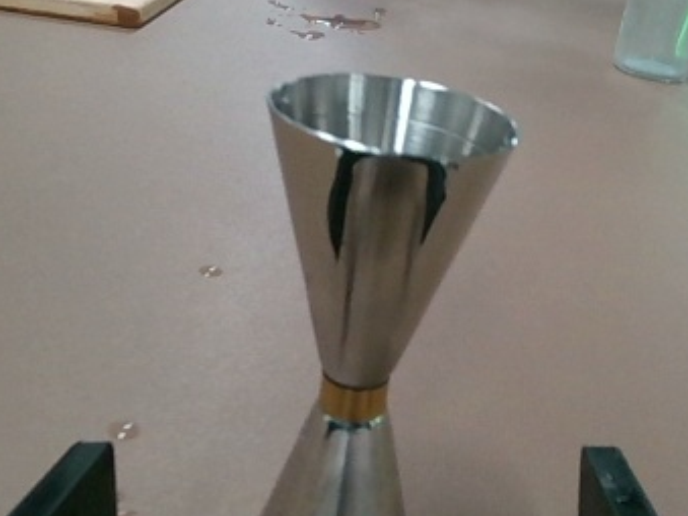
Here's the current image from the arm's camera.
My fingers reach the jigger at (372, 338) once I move 0.5 centimeters to the right, 2.8 centimeters up and 0.5 centimeters back.
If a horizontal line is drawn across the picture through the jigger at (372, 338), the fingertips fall below it.
